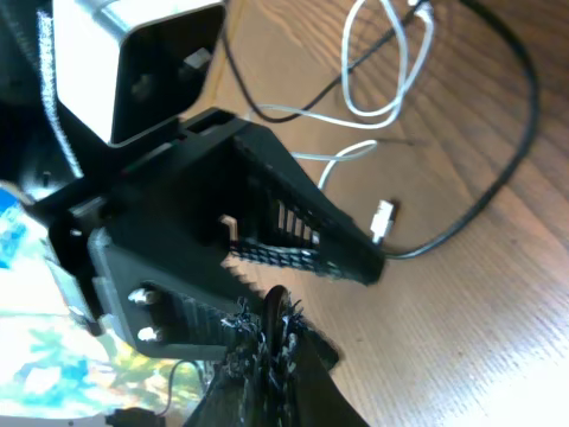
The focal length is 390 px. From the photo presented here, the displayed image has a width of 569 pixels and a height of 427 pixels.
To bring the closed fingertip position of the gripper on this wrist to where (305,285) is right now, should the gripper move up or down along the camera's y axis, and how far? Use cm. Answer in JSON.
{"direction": "down", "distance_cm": 3.7}

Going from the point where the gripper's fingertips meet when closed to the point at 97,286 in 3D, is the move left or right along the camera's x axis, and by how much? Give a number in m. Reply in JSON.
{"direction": "left", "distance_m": 0.058}

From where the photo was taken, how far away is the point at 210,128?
0.548ft

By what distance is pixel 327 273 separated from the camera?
0.553 feet

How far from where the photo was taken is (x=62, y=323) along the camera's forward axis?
3.449 ft

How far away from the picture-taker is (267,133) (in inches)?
6.49

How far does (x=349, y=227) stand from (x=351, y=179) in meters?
0.196

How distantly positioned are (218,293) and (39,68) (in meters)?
0.120

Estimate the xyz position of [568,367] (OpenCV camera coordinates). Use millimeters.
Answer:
(129, 70, 183)

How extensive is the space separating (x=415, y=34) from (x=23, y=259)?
0.970 m

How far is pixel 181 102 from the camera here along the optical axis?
133 mm

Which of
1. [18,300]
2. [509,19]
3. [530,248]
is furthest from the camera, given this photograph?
[18,300]

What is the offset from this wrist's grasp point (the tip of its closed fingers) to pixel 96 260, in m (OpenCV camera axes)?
(-0.051, -0.020, 0.019)

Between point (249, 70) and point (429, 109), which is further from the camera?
point (249, 70)

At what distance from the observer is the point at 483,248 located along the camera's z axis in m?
0.225

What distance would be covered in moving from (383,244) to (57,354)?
1.198m

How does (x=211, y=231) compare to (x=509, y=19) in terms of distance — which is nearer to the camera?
(x=211, y=231)

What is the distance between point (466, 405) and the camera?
223mm

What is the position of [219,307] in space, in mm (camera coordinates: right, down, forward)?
(-19, 28, 112)

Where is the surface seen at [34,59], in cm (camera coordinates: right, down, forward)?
(-10.0, -6.1, 14.6)

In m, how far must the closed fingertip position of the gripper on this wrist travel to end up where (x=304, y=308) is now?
0.295

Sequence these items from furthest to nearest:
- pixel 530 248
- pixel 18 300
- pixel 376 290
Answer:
1. pixel 18 300
2. pixel 376 290
3. pixel 530 248

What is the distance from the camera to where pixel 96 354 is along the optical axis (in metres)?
1.180

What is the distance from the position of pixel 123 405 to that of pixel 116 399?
5.1 cm

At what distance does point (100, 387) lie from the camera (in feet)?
4.235

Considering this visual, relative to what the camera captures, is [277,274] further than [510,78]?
Yes

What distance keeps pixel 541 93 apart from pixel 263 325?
201mm
